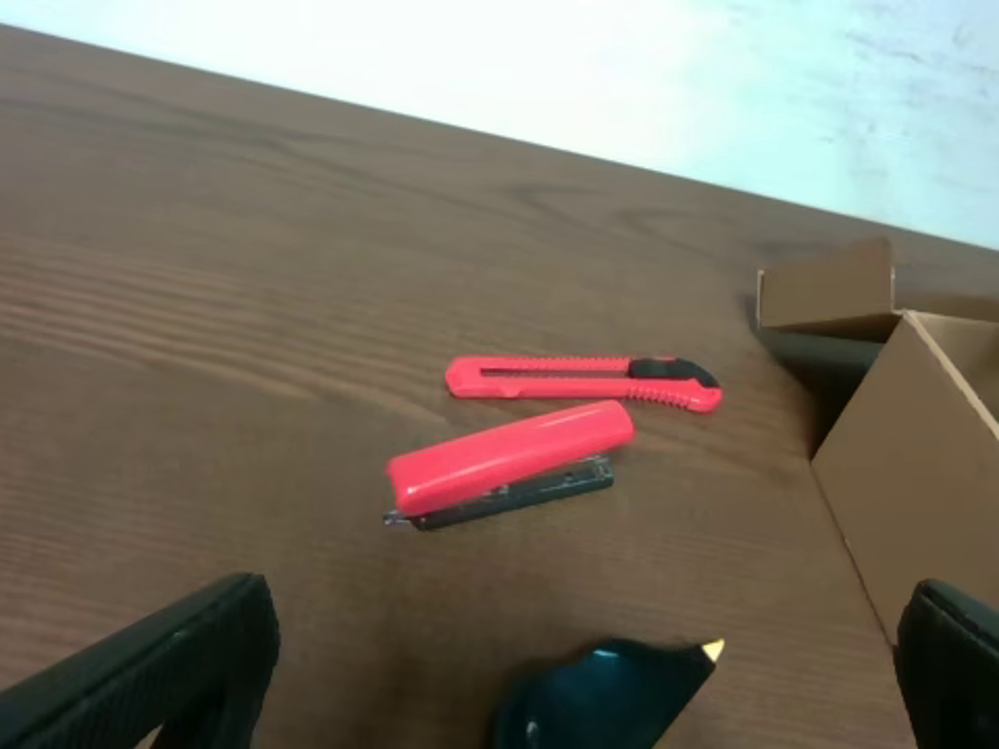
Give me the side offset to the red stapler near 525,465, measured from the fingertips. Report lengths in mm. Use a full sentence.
Laterally, the red stapler near 525,465 lies away from the gripper tips by 23 millimetres to the left.
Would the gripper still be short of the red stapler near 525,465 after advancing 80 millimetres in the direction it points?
yes
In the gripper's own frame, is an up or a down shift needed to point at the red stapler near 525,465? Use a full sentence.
In the gripper's own frame, the vertical direction toward the red stapler near 525,465 is down.
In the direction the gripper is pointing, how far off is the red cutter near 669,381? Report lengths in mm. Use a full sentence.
The red cutter near 669,381 lies ahead of the gripper tips, along the gripper axis, by 253 millimetres.
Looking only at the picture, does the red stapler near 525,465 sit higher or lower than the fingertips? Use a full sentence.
In the picture, the red stapler near 525,465 appears higher than the fingertips.
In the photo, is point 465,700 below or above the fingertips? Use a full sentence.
In the photo, point 465,700 is below the fingertips.
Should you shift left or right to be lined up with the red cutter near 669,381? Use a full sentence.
The red cutter near 669,381 lies to the gripper's right.
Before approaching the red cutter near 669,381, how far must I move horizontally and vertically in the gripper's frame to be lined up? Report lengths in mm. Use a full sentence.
In gripper coordinates, pointing the fingers straight at the red cutter near 669,381 calls for a shift of 45 millimetres to the right and 90 millimetres down.
